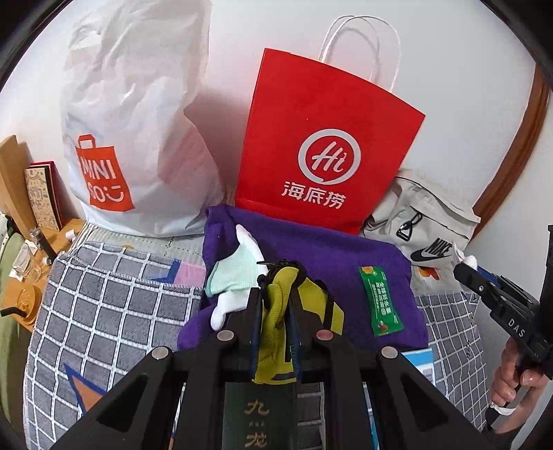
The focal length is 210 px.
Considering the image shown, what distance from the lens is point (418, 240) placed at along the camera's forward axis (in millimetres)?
351

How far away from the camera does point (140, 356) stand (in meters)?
0.184

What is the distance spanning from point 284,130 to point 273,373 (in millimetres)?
247

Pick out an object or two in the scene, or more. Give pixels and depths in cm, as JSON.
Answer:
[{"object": "green sachet", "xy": [380, 301], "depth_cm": 30.9}, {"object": "white Miniso plastic bag", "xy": [131, 132], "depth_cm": 14.4}, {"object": "dark green box", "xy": [258, 412], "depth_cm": 13.8}, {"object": "purple towel", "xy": [311, 249], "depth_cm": 35.2}, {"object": "red paper bag", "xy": [324, 146], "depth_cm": 24.6}, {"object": "checked blanket", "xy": [103, 304], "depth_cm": 20.4}]

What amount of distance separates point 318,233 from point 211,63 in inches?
13.34

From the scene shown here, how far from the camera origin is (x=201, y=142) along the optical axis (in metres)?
0.237

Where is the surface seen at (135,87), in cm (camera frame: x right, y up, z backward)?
(-12.0, 13.3, -11.9)

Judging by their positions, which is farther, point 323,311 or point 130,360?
point 130,360

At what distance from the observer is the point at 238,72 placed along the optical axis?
25.7 centimetres

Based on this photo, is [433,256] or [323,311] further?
[433,256]

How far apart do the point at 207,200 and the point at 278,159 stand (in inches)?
4.52

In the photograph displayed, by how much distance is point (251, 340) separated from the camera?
72 millimetres

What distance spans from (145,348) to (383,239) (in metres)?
0.428

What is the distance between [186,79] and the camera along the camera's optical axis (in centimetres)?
14.0

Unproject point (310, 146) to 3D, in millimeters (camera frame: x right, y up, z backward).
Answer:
(47, 119, -248)

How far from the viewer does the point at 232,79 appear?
26.4cm

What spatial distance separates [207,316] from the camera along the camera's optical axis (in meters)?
0.210

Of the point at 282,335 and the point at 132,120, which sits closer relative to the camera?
the point at 282,335
